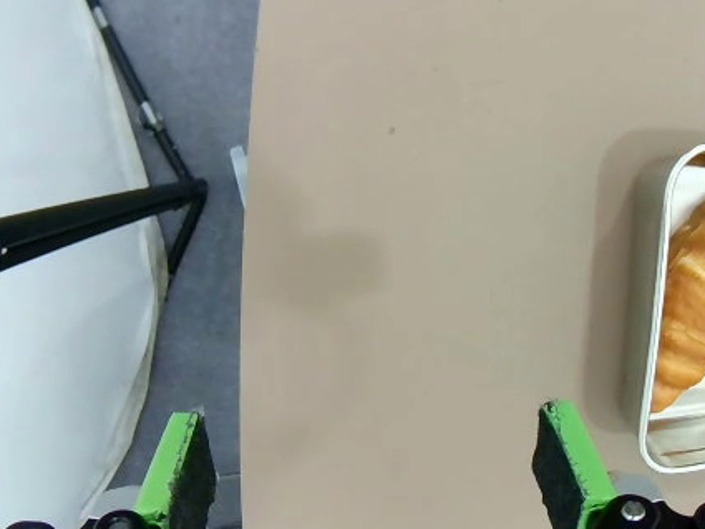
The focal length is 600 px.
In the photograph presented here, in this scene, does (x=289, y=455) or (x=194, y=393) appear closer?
(x=289, y=455)

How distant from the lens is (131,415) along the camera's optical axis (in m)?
1.206

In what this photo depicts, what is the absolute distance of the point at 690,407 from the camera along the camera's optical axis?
34.3 cm

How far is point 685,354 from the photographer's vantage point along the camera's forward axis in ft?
0.992

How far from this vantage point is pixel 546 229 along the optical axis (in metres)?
0.326

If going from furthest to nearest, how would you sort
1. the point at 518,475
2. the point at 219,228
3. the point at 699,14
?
the point at 219,228 > the point at 518,475 > the point at 699,14

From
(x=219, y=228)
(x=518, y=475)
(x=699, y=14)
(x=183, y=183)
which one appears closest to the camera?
(x=699, y=14)

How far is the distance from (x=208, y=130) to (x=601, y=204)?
1.011m

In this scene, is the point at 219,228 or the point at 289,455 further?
the point at 219,228

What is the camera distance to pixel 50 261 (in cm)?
78.1

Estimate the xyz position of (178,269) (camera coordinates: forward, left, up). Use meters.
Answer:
(1.258, 0.374, -0.011)

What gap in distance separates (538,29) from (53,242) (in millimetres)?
467

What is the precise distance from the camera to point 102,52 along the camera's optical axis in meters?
1.154

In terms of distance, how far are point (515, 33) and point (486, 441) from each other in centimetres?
24.1

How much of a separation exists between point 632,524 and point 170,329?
1.282m

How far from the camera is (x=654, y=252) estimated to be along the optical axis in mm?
293

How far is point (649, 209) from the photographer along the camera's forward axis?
30.1cm

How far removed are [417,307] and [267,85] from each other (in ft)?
0.485

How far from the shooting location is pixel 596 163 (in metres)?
0.318

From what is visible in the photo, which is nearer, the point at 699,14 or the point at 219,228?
the point at 699,14

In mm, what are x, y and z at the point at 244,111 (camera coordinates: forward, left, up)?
(1193, 223, 310)

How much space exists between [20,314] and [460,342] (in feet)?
2.056

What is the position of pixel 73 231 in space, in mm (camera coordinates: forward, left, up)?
(568, 283, 33)
